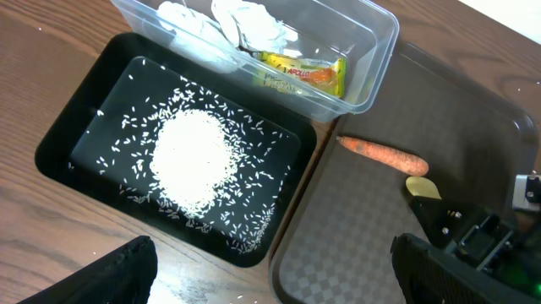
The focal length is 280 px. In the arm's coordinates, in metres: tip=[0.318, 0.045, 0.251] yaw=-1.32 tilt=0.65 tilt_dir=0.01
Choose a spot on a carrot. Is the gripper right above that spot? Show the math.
Carrot: pixel (404, 161)
Spot straight below the gripper: (234, 212)
Offset right in the picture ≈ 0.232 m
Offset up in the picture ≈ 0.071 m
Picture right, in the arm's axes = (cos(yaw), sin(yaw)) = (cos(-1.32), sin(-1.32)) = (0.248, -0.969)
Picture up, in the arm's axes = (-sin(yaw), cos(yaw)) = (0.969, 0.248)
Move = offset right × picture right + offset up × picture up = 0.232 × (0.248, -0.969) + 0.071 × (0.969, 0.248) = (0.126, -0.207) m
New position = tip + move = (0.318, 0.045) + (0.126, -0.207) = (0.444, -0.162) m
Distance to move = √(0.126² + (-0.207)²) = 0.242 m
Lined up (within 0.02 m)? 0.242 ≥ 0.02, so no
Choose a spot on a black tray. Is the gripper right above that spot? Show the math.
Black tray: pixel (138, 72)
Spot straight below the gripper: (234, 212)
Offset right in the picture ≈ -0.130 m
Offset up in the picture ≈ 0.177 m
Picture right, in the arm's axes = (cos(yaw), sin(yaw)) = (cos(-1.32), sin(-1.32)) = (0.248, -0.969)
Picture up, in the arm's axes = (-sin(yaw), cos(yaw)) = (0.969, 0.248)
Move = offset right × picture right + offset up × picture up = -0.130 × (0.248, -0.969) + 0.177 × (0.969, 0.248) = (0.139, 0.170) m
New position = tip + move = (0.318, 0.045) + (0.139, 0.170) = (0.457, 0.215) m
Distance to move = √(0.139² + 0.170²) = 0.220 m
Lined up (within 0.02 m)? 0.220 ≥ 0.02, so no
